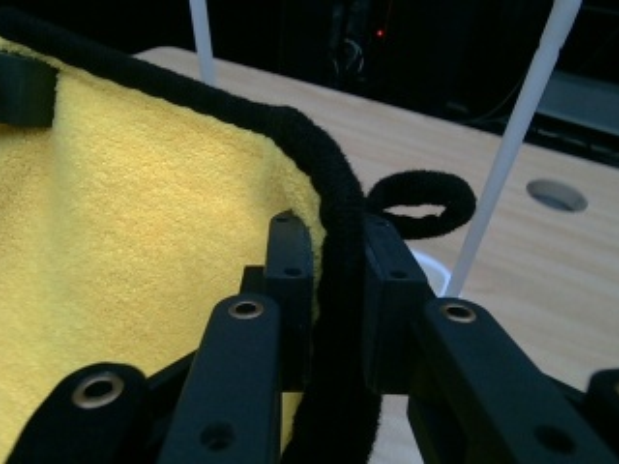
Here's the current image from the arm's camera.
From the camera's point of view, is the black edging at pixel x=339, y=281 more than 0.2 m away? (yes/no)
no
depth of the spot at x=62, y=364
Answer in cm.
13.2
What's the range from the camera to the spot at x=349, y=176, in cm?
9.5
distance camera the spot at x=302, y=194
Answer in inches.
3.9
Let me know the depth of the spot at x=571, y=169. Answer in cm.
41.3
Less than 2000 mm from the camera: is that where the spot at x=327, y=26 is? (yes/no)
yes
